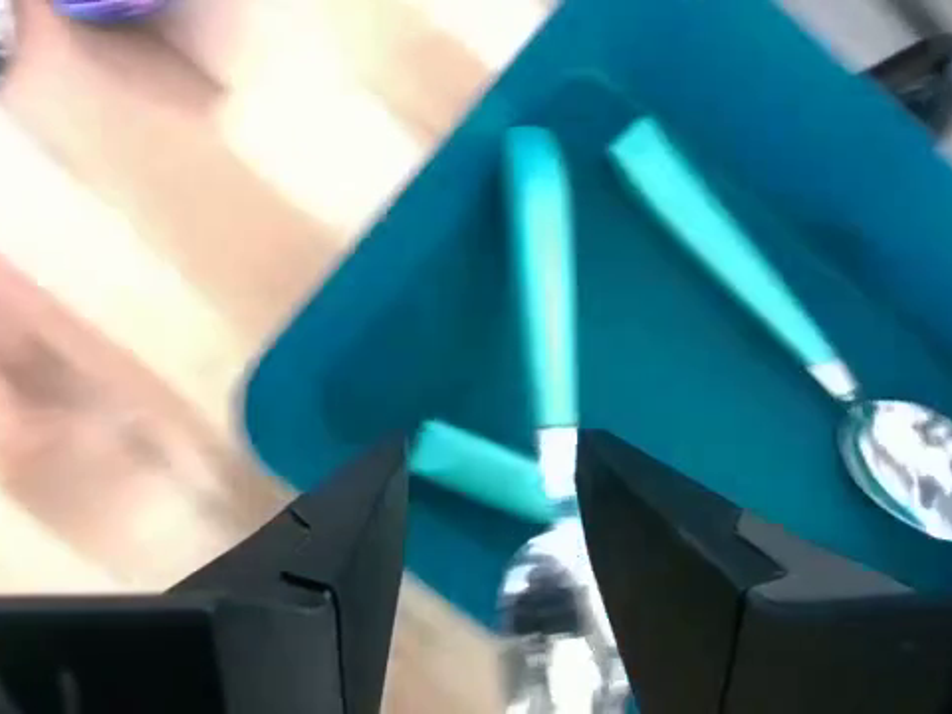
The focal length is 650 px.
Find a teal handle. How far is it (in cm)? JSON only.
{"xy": [536, 179], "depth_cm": 20.5}
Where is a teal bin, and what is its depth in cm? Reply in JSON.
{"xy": [947, 306], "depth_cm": 22.8}
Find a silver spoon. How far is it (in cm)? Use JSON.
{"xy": [919, 469], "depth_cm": 23.8}
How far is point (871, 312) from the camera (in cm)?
25.1
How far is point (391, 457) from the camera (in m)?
0.09
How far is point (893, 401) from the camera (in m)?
0.24
